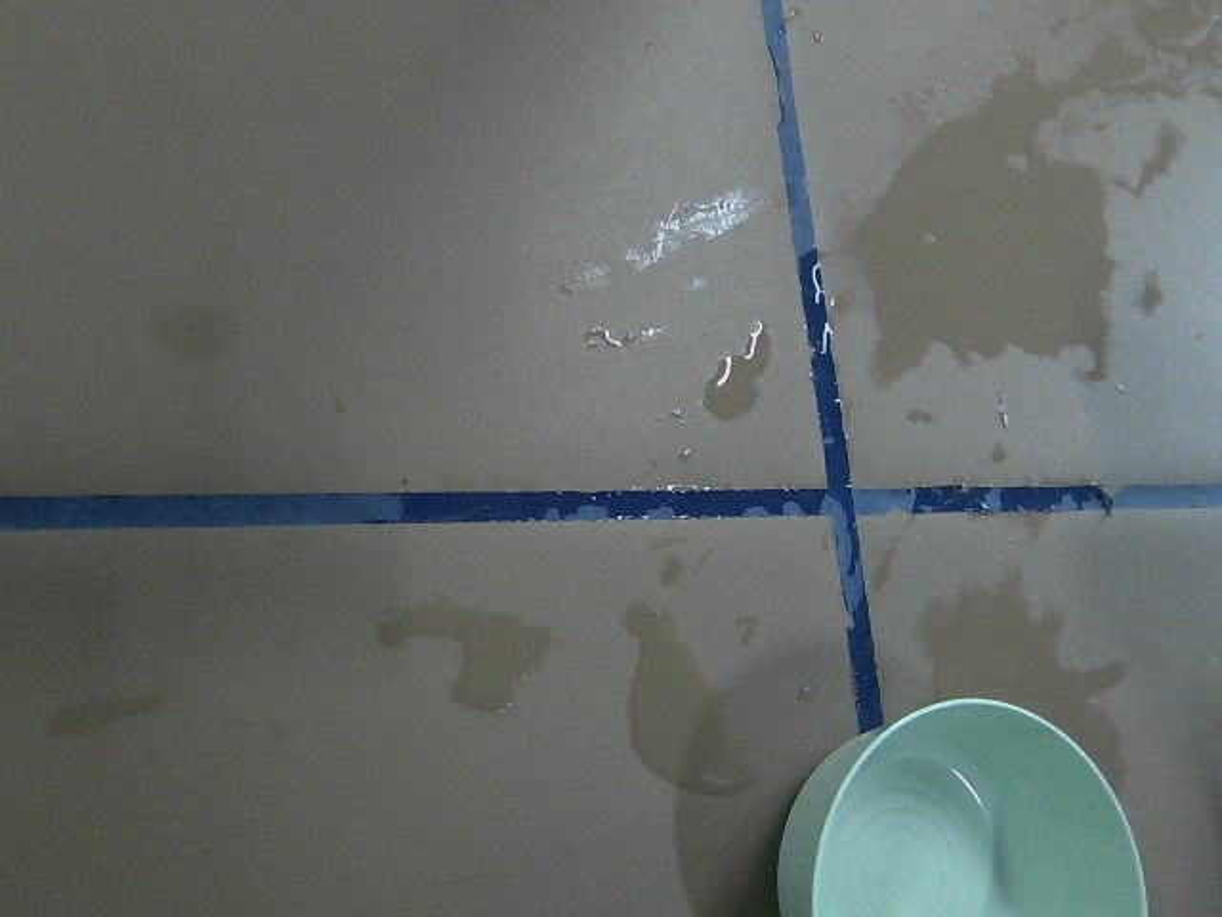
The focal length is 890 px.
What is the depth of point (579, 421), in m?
0.306
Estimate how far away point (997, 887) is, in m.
0.305
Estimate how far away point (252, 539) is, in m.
0.267
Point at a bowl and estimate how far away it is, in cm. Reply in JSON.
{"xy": [984, 812], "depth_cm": 31.1}
